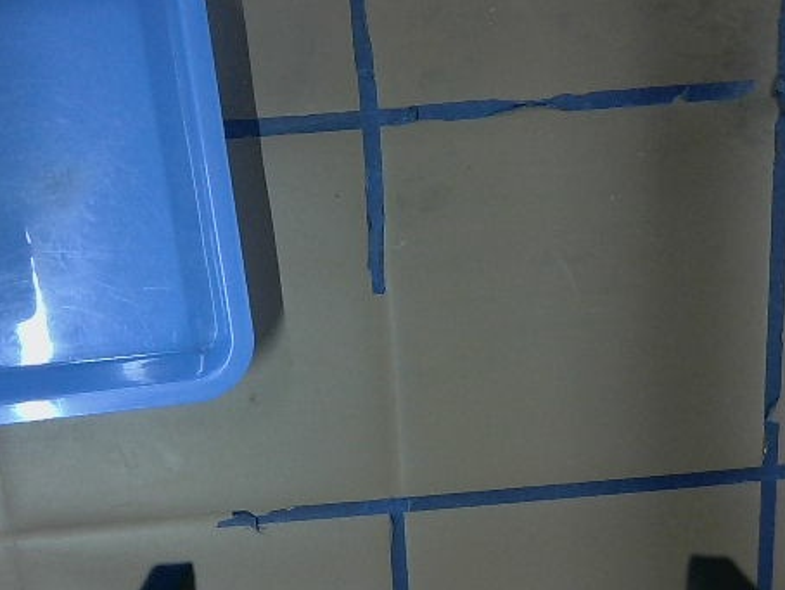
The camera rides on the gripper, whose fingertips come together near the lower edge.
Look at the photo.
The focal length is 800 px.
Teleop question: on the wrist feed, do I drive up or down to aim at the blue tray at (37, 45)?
Up.
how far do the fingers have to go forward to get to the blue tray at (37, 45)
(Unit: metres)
0.299m.
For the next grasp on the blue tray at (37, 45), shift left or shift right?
Left.
